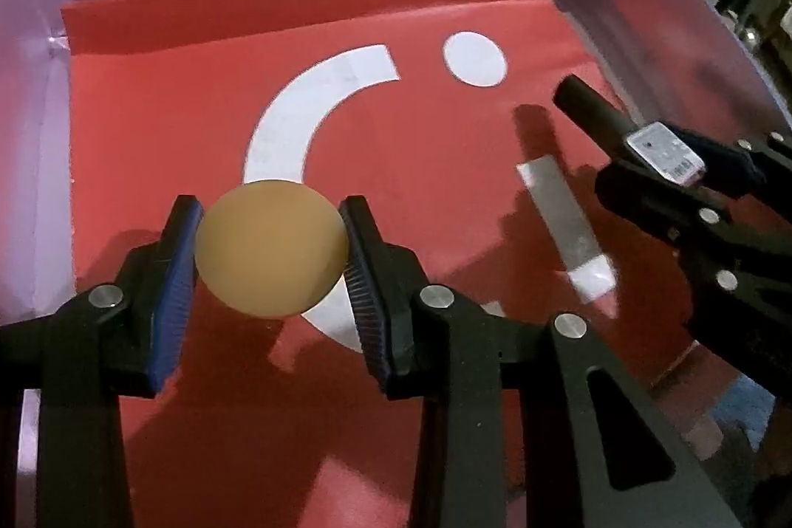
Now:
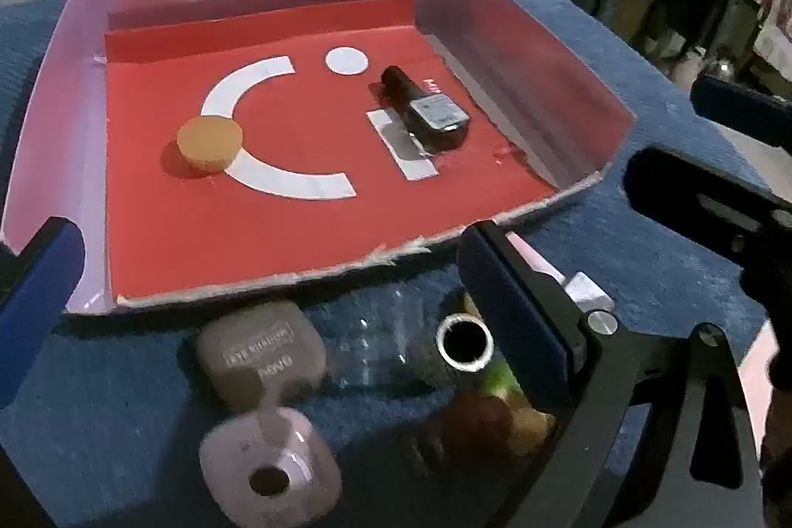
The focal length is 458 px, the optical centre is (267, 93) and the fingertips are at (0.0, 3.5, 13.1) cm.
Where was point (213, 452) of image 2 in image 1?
out of view
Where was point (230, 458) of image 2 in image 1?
out of view
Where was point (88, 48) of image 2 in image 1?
[38, 25]
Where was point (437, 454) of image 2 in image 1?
out of view
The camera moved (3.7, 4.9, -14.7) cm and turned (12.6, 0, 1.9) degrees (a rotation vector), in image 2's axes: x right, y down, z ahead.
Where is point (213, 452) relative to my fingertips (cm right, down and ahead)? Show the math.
Same point in image 1: out of view, so can't triangulate
Depth ≈ 12.0 cm
Right of the camera ≈ -1.9 cm
Down from the camera ≈ 12.3 cm
Offset = (right, down, depth) - fingertips = (-1.9, 12.3, 12.0) - (0.0, 3.5, 13.1) = (-1.9, 8.8, -1.1) cm
Would closing now pinch that exact spot? no
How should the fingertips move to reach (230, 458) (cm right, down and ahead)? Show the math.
Same point in image 1: out of view, so can't triangulate
Depth ≈ 11.9 cm
Right of the camera ≈ -1.2 cm
Down from the camera ≈ 12.5 cm
Offset = (right, down, depth) - fingertips = (-1.2, 12.5, 11.9) - (0.0, 3.5, 13.1) = (-1.2, 9.0, -1.2) cm
Would closing now pinch that exact spot? no
